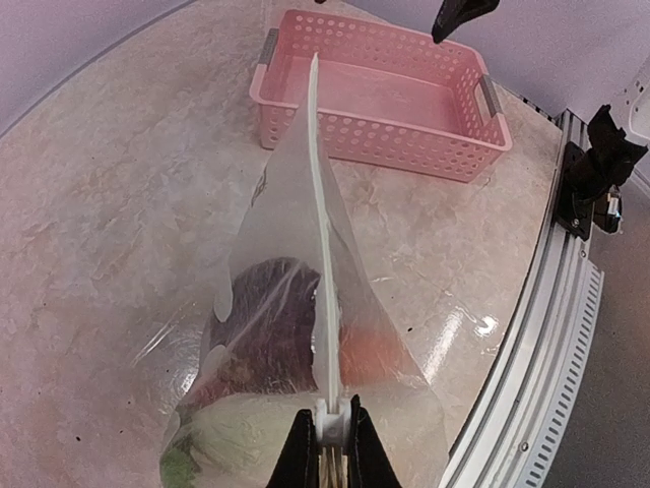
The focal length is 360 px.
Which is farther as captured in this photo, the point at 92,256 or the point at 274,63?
the point at 274,63

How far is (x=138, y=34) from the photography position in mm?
485

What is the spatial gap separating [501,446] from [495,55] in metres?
0.66

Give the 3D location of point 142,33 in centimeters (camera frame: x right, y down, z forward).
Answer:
(-31.5, -36.3, 48.6)

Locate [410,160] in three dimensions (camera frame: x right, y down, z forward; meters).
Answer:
(0.098, -0.098, 0.401)

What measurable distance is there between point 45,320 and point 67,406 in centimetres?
9.1

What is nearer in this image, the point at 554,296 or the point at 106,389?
the point at 106,389

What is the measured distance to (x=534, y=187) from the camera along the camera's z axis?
45.8 cm

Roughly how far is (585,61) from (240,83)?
60.9cm

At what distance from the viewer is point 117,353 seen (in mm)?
288

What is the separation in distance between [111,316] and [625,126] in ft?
2.05

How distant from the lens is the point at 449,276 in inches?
14.73

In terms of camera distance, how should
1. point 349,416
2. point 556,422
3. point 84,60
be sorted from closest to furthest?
point 349,416
point 556,422
point 84,60

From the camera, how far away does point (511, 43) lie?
1.785 ft

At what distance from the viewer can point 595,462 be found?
0.966 feet

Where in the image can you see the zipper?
(323,254)

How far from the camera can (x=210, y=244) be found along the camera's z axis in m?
0.35

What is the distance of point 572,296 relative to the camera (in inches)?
15.23
